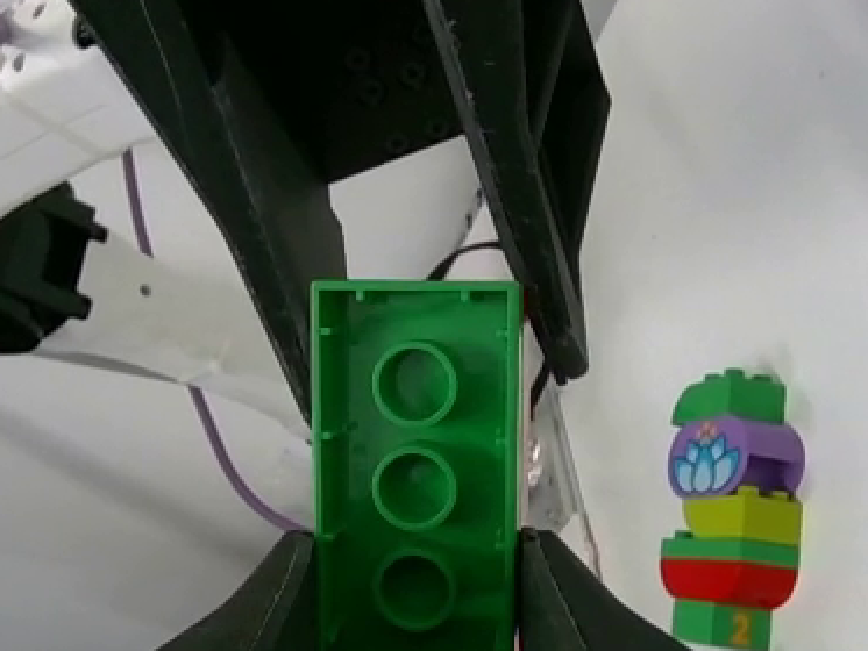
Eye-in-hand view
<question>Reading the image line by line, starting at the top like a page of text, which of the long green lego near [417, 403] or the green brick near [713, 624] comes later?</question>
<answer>the green brick</answer>
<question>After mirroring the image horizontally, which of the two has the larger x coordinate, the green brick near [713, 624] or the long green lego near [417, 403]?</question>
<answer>the long green lego</answer>
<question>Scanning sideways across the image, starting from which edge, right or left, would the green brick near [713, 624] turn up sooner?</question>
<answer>right</answer>
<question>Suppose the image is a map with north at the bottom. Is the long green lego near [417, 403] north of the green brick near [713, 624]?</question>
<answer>no</answer>
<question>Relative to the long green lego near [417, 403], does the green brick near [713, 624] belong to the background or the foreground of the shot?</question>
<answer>the background</answer>
